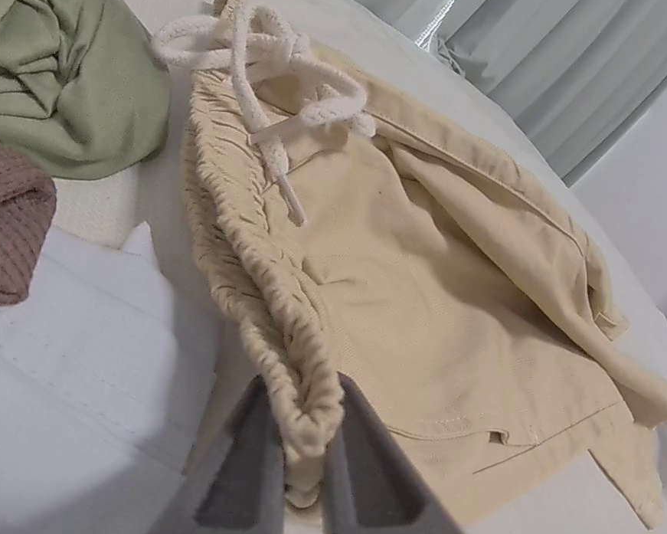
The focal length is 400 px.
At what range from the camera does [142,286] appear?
8.7 cm

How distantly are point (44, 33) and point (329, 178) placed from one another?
0.110 m

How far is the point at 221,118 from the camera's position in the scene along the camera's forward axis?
0.366ft

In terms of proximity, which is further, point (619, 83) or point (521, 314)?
point (619, 83)

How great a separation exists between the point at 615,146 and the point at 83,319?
239.1 centimetres

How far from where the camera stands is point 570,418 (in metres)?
0.195

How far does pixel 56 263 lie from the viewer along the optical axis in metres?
0.072

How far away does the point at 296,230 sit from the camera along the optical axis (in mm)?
131

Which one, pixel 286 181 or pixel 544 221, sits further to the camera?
pixel 544 221

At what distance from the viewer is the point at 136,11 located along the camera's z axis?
0.179 meters

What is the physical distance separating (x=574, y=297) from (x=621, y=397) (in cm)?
9.6

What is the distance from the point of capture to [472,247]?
0.624 feet

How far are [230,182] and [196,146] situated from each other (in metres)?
0.017

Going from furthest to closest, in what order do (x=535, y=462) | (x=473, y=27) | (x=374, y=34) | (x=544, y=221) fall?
(x=473, y=27)
(x=374, y=34)
(x=544, y=221)
(x=535, y=462)

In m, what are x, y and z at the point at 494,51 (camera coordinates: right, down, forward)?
(0.603, -0.744, 1.248)

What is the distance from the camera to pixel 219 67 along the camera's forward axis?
0.388ft

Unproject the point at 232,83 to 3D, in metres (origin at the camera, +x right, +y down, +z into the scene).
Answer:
(-0.034, -0.060, 0.120)

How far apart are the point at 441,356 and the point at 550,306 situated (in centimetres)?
7.8

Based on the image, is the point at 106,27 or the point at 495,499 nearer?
the point at 106,27

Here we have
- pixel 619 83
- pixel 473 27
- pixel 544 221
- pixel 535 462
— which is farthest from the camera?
pixel 619 83

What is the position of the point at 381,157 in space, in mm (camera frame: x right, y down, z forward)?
(21, -46, 165)

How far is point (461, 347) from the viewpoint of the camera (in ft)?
0.556

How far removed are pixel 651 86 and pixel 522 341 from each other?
7.156 ft
